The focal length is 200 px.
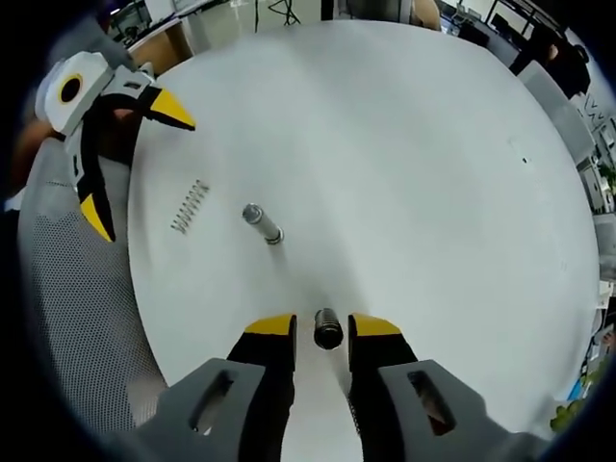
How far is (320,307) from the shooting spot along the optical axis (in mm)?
148

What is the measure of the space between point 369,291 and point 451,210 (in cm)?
11.6

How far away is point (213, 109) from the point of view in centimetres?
20.8

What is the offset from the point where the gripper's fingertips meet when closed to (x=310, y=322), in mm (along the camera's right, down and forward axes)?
(-8, 12, 19)

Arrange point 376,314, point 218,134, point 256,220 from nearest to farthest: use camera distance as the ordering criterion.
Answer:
point 256,220
point 376,314
point 218,134

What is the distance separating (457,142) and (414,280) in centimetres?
18.2

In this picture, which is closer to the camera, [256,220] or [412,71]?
[256,220]

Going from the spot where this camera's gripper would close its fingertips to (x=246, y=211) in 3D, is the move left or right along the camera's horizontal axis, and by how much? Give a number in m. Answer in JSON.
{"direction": "left", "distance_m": 0.042}

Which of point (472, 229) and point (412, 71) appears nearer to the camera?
point (472, 229)

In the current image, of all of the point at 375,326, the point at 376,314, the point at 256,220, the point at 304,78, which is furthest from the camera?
the point at 304,78

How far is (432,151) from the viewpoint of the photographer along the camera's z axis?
18.8 cm

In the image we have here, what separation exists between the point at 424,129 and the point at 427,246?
14.1 centimetres

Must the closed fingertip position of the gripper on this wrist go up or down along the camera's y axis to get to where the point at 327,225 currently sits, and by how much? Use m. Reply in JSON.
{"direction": "up", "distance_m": 0.063}

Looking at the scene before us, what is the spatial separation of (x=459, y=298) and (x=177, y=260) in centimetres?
26.6

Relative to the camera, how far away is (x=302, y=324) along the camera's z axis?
144mm

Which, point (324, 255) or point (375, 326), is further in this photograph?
point (324, 255)

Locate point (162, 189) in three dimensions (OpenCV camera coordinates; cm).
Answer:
(-17.2, -4.2, 17.8)

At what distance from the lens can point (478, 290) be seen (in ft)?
0.483

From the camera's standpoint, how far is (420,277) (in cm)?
15.3

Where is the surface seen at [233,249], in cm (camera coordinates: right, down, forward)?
(-6.9, 1.9, 16.1)

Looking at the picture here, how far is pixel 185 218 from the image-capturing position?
16.8 cm

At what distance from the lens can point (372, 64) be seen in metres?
0.235

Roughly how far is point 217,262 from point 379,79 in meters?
0.303

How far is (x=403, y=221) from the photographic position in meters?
0.166

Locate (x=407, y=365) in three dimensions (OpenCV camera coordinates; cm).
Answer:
(3.1, 4.6, 5.1)

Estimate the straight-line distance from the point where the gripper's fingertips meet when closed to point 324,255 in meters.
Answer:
0.052

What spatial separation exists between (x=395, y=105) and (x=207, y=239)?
0.842 ft
